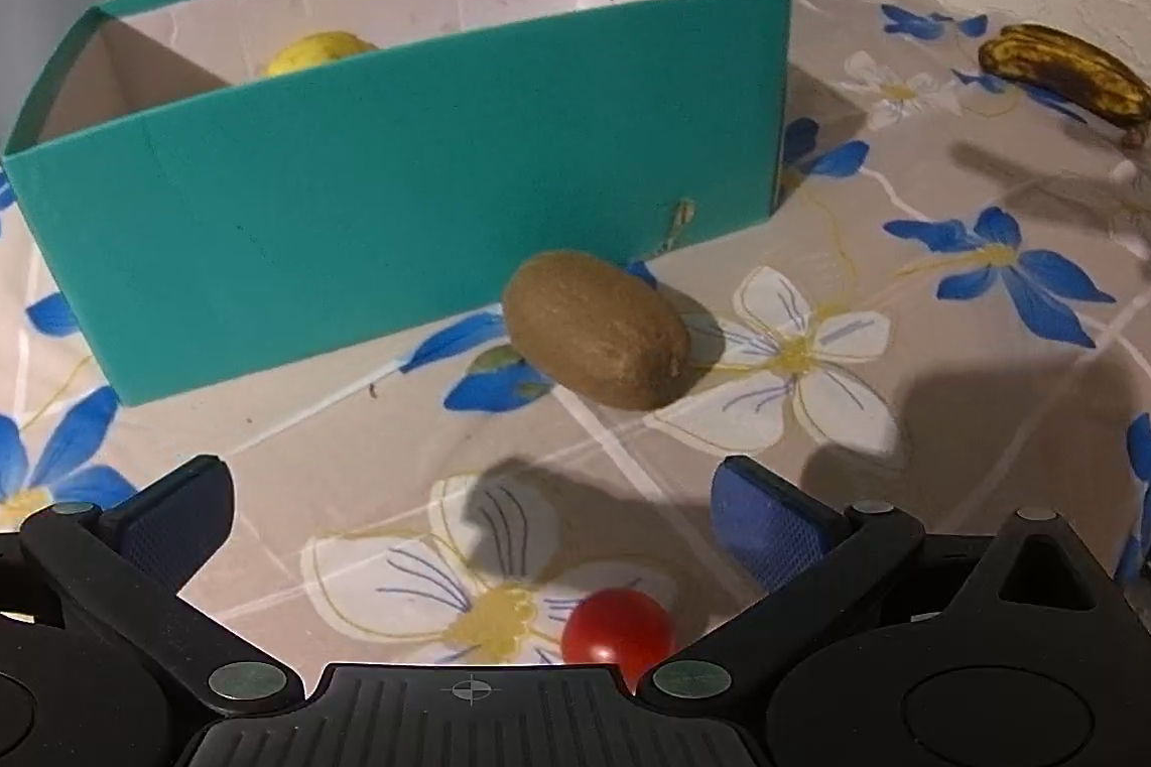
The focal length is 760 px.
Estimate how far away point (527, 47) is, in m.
0.23
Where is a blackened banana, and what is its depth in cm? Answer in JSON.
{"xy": [1072, 81], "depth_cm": 37.2}
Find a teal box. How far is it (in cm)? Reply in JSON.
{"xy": [427, 210], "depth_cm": 25.5}
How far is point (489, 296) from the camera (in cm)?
28.6
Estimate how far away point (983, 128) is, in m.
0.36
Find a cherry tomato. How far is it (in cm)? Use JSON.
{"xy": [616, 630], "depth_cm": 16.1}
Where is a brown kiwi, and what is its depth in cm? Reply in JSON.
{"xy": [599, 331], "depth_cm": 22.6}
